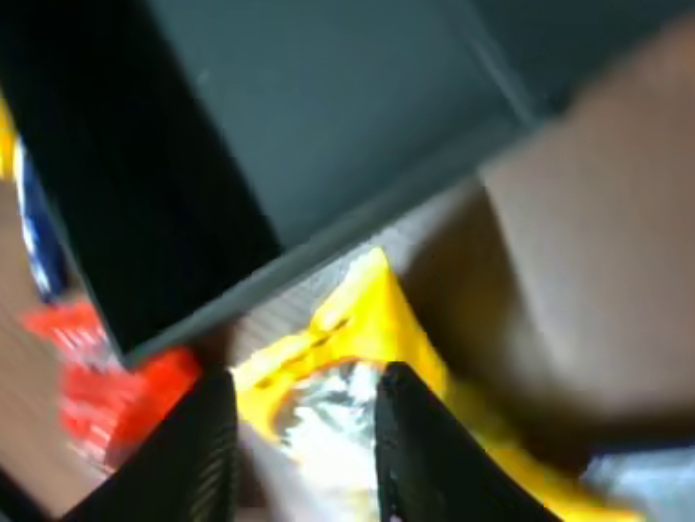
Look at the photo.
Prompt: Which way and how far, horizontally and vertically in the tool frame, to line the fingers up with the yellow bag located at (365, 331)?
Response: Right by 2.2 cm, then down by 6.6 cm.

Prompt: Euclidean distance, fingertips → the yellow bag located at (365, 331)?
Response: 12.5 cm.

